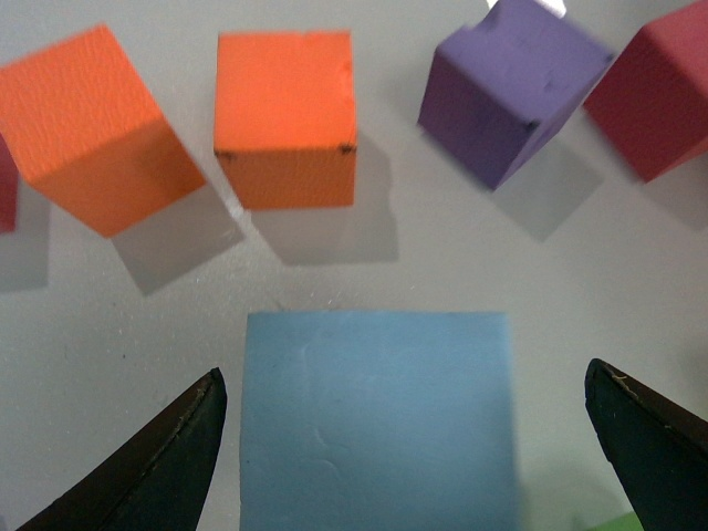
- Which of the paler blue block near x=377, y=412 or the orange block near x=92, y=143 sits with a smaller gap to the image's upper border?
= the orange block
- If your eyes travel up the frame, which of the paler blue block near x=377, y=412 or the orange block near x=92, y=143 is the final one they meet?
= the orange block
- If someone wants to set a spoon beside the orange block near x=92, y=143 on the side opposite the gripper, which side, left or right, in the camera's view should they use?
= left
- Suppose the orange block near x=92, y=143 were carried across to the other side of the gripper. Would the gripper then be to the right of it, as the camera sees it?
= no
